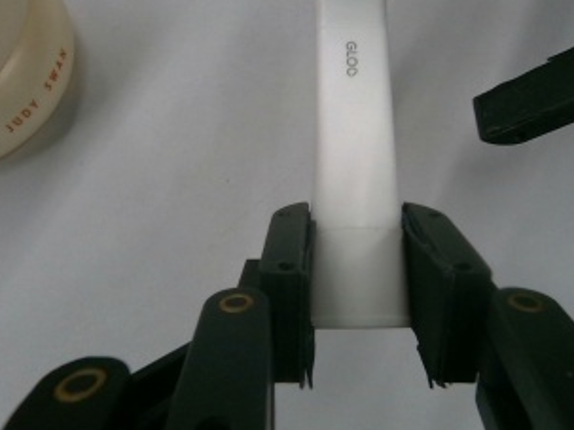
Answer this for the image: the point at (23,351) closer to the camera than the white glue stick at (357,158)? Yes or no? no
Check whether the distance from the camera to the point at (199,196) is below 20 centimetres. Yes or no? yes
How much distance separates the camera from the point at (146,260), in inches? Maybe 6.6 inches.
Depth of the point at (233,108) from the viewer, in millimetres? It's about 182 millimetres away.
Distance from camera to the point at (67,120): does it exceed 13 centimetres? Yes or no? yes
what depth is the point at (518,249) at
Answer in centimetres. Depth: 17.3 centimetres.
